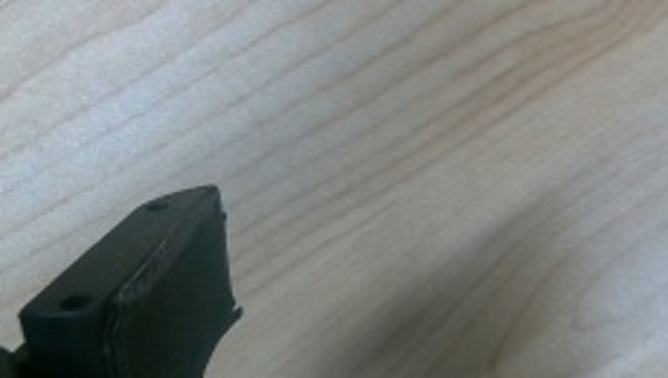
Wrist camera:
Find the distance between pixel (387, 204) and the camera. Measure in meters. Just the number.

0.139

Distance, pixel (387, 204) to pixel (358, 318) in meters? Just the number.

0.026

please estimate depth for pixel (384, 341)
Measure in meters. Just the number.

0.135

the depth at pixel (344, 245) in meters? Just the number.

0.139

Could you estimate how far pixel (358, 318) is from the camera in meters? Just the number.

0.137

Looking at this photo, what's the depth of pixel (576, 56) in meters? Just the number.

0.139

